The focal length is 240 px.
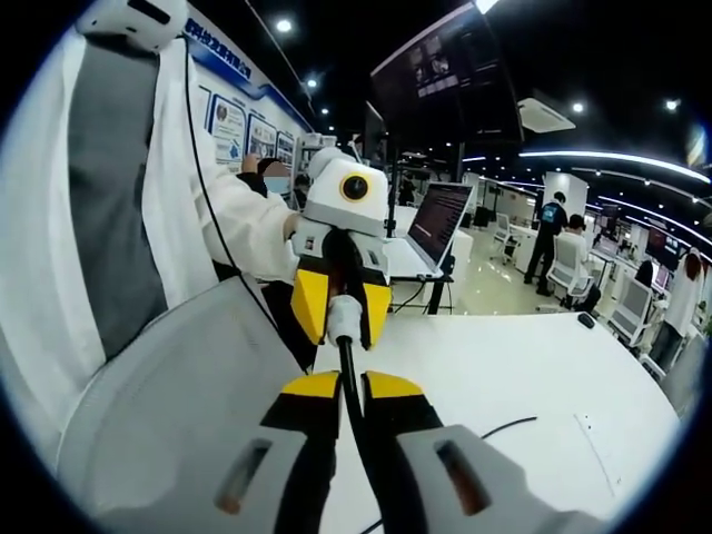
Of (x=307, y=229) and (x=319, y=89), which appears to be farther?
(x=319, y=89)

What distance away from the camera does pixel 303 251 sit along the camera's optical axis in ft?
0.554

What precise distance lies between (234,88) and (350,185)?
2.588m

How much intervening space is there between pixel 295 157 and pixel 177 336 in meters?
4.282

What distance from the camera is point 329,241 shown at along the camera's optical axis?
20.3cm

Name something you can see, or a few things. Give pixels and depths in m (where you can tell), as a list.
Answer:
- gland (343, 318): 0.125 m
- black cable (347, 384)

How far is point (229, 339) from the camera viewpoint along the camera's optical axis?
26.4cm

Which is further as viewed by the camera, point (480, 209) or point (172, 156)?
point (480, 209)

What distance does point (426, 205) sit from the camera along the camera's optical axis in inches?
30.50

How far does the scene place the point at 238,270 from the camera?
0.309 m

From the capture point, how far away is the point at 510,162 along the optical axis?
14.378 ft

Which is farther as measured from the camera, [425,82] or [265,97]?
[265,97]

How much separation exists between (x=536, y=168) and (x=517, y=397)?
635.8 cm

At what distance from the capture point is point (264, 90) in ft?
7.128

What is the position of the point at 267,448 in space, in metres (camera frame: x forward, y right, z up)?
(0.048, -0.025, -0.051)

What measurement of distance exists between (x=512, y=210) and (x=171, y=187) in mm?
6221

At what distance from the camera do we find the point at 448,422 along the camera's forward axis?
32.2 cm

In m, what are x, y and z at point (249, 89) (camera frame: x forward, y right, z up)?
(1.866, -1.198, 2.019)
